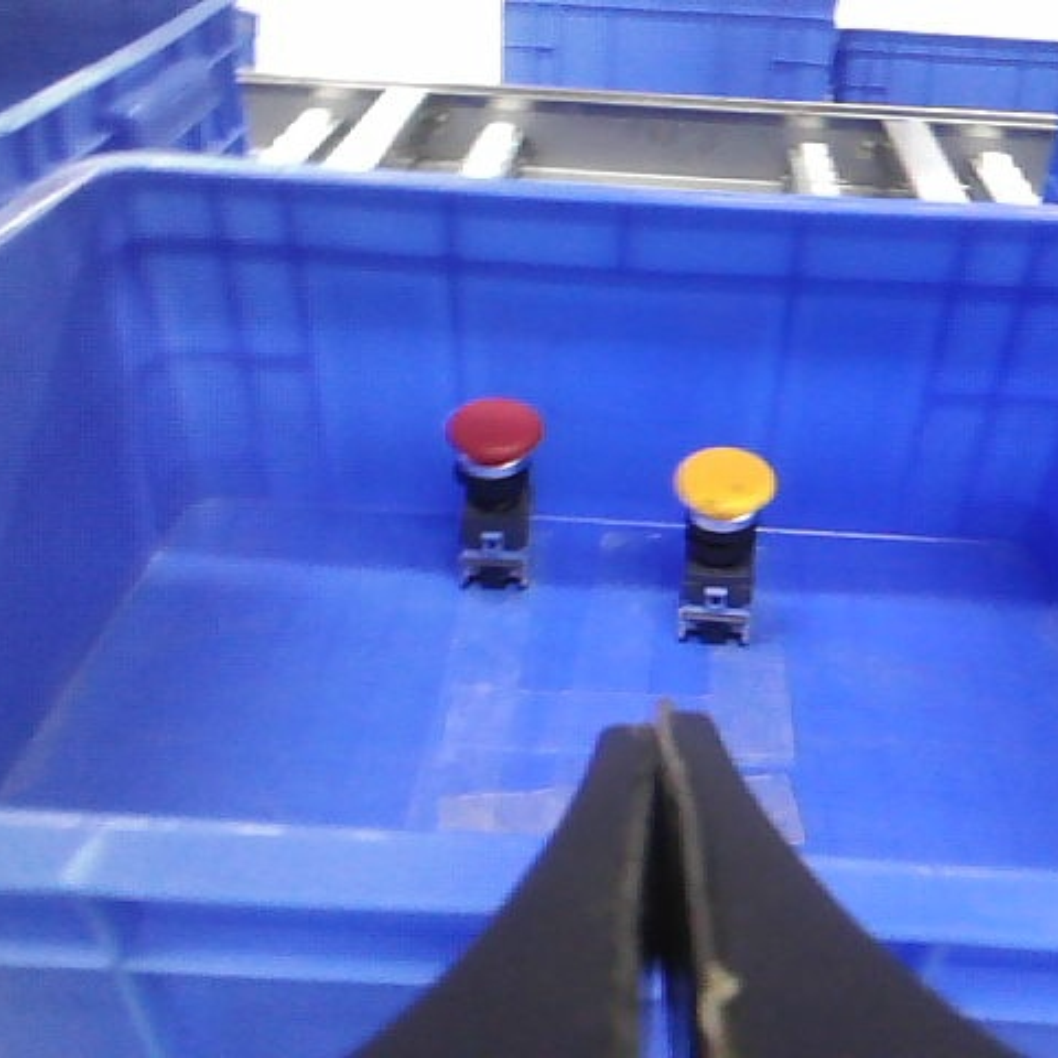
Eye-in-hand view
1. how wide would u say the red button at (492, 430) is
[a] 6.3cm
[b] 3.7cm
b
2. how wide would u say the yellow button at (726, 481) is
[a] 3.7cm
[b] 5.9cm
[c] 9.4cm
a
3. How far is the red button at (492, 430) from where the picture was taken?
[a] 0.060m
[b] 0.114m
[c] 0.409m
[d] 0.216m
c
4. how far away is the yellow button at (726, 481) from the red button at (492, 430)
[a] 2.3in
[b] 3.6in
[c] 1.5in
b
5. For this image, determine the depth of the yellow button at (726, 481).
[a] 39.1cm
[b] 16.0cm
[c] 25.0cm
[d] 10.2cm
a
